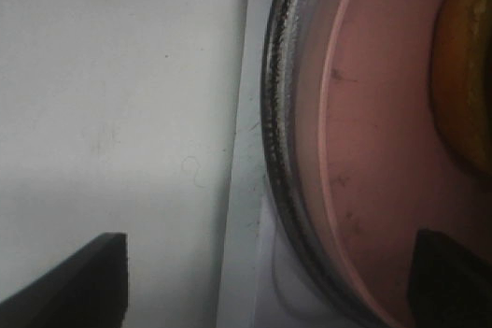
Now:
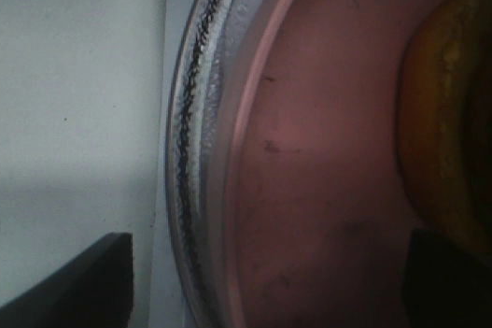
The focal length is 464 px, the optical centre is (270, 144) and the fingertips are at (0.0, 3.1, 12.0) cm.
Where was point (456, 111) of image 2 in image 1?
[483, 52]
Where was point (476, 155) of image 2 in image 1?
out of view
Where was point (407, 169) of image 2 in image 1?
[438, 102]
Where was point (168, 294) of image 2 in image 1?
[250, 189]
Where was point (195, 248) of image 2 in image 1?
[280, 149]
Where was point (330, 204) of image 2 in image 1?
[377, 127]
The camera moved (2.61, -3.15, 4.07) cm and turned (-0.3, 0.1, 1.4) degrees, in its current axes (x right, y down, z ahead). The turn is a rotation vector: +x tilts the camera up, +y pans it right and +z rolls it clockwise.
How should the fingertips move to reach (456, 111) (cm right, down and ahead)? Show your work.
Match in image 1: (483, 52)
Lens distortion: small
Without the rotation = (483, 52) rotated by (0.3, -0.1, -1.4) degrees = (480, 44)
Shift in y = 44 - 111 = -67 px
Pixels from centre = 44 - 144 = -100 px
Depth = (focal length · move down - pixels from centre · move ahead) / shift = (464 · (-3.15) - (-100) · 4.07) / (-67) = (-1461.6 - (-407)) / (-67) = -1054.6 / (-67) = 15.7 cm
Right of the camera = (x - centre x) · depth / focal length = (456 - 270) · 15.7 / 464 = 6.3 cm
Down from the camera = (y - centre y) · depth / focal length = (111 - 144) · 15.7 / 464 = -1.1 cm
Offset = (right, down, depth) - fingertips = (6.3, -1.1, 15.7) - (0.0, 3.1, 12.0) = (6.3, -4.2, 3.7) cm
Between the fingers? no
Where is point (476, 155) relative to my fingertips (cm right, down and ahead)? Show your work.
Match in image 1: out of view, so can't triangulate
Depth by eye ≈ 16.3 cm
Right of the camera = (x - centre x) · depth / focal length = (476 - 270) · 16.3 / 464 = 7.2 cm
Down from the camera = (y - centre y) · depth / focal length = (155 - 144) · 16.3 / 464 = 0.4 cm
Offset = (right, down, depth) - fingertips = (7.2, 0.4, 16.3) - (0.0, 3.1, 12.0) = (7.2, -2.7, 4.3) cm
Between the fingers? no
